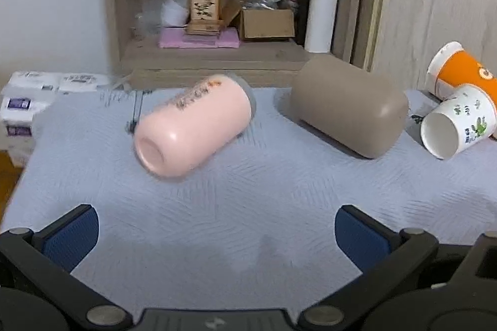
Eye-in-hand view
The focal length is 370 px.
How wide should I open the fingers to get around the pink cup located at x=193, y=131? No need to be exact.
around 6 cm
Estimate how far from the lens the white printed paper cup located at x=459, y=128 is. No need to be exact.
around 31 cm
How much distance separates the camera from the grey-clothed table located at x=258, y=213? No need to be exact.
around 28 cm
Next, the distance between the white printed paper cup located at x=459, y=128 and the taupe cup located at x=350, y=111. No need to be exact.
around 12 cm
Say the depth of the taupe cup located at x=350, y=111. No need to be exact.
around 32 cm
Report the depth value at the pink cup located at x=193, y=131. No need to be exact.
around 30 cm
